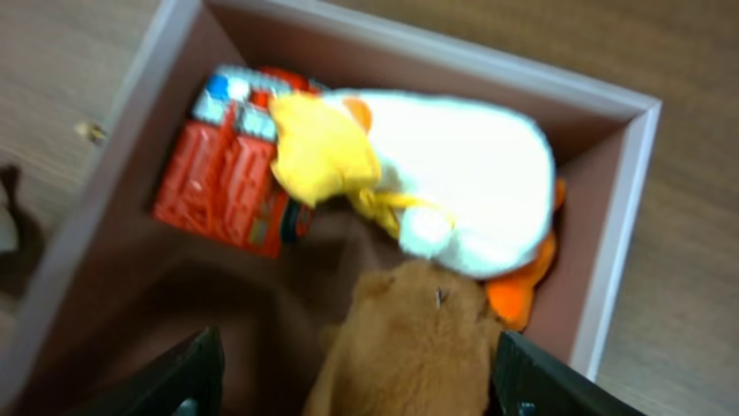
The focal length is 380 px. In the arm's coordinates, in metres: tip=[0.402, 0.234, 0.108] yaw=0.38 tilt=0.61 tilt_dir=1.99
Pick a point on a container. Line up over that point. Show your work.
Container: at (136, 282)
Going straight down, the gripper lands at: (370, 321)
Gap right in the image ≈ -0.114 m
Gap up in the image ≈ 0.013 m
Image right, in the arm's axes = (cos(yaw), sin(yaw)) = (cos(0.38), sin(0.38)) = (0.929, 0.371)
Image up, in the arm's axes = (-sin(yaw), cos(yaw)) = (-0.371, 0.929)
Move = gap right * image right + gap up * image up = -0.114 * (0.929, 0.371) + 0.013 * (-0.371, 0.929) = (-0.111, -0.030) m
New position = tip + move = (0.402, 0.234) + (-0.111, -0.030) = (0.291, 0.204) m
Distance to move = sqrt((-0.111)^2 + (-0.030)^2) = 0.115 m
Already lined up (within 0.02 m)? 0.115 >= 0.02, so no
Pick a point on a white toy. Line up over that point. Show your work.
White toy: at (437, 162)
Going straight down, the gripper lands at: (370, 321)
Gap right in the image ≈ 0.027 m
Gap up in the image ≈ 0.061 m
Image right, in the arm's axes = (cos(yaw), sin(yaw)) = (cos(0.38), sin(0.38)) = (0.929, 0.371)
Image up, in the arm's axes = (-sin(yaw), cos(yaw)) = (-0.371, 0.929)
Move = gap right * image right + gap up * image up = 0.027 * (0.929, 0.371) + 0.061 * (-0.371, 0.929) = (0.002, 0.067) m
New position = tip + move = (0.402, 0.234) + (0.002, 0.067) = (0.404, 0.301) m
Distance to move = sqrt(0.002^2 + 0.067^2) = 0.067 m
Already lined up (within 0.02 m)? 0.067 >= 0.02, so no
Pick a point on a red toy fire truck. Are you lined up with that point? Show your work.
Red toy fire truck: at (224, 201)
Going straight down, the gripper lands at: (370, 321)
Gap right in the image ≈ -0.059 m
Gap up in the image ≈ 0.046 m
Image right, in the arm's axes = (cos(yaw), sin(yaw)) = (cos(0.38), sin(0.38)) = (0.929, 0.371)
Image up, in the arm's axes = (-sin(yaw), cos(yaw)) = (-0.371, 0.929)
Move = gap right * image right + gap up * image up = -0.059 * (0.929, 0.371) + 0.046 * (-0.371, 0.929) = (-0.072, 0.021) m
New position = tip + move = (0.402, 0.234) + (-0.072, 0.021) = (0.330, 0.255) m
Distance to move = sqrt((-0.072)^2 + 0.021^2) = 0.075 m
Lined up (within 0.02 m)? 0.075 >= 0.02, so no
